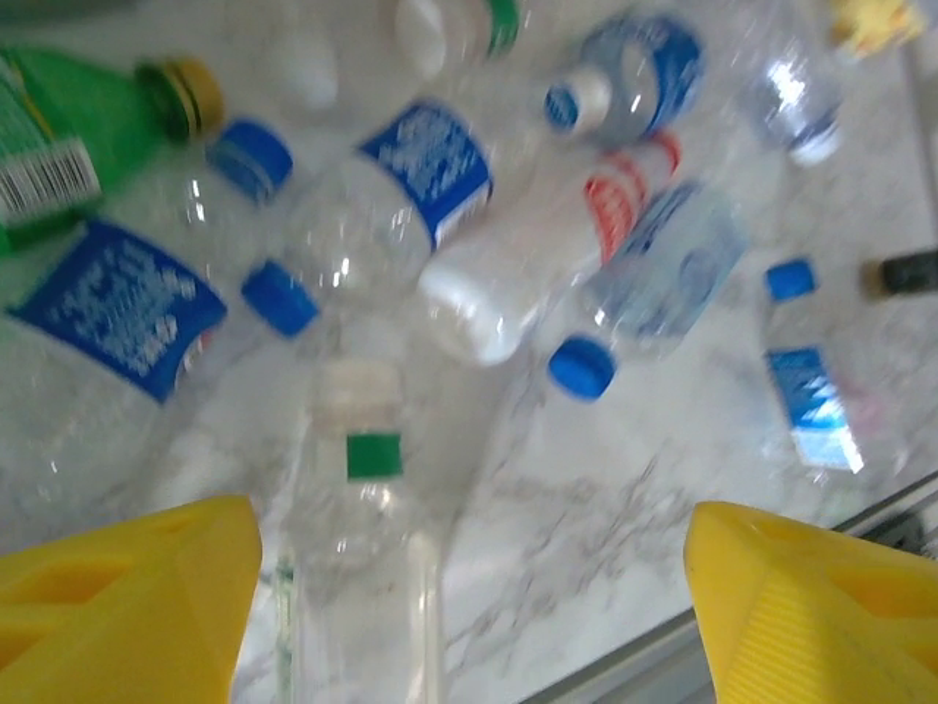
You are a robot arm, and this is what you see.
[request] If I put my fingers on the right side of the green bottle at pixel 82,125, from the camera's view, are they between the green bottle at pixel 82,125 and the green label at pixel 500,47?
[reply] Yes
[request] Claim one: the green bottle at pixel 82,125 sits left of the green label at pixel 500,47. Claim two: the green bottle at pixel 82,125 sits right of the green label at pixel 500,47. Which claim is true, the first claim or the second claim?
[reply] The first claim
[request] If the green bottle at pixel 82,125 were perfectly sharp in this shot, would any blur on the green label at pixel 500,47 come from it being in front of the focus or behind the focus?
[reply] Behind the focus
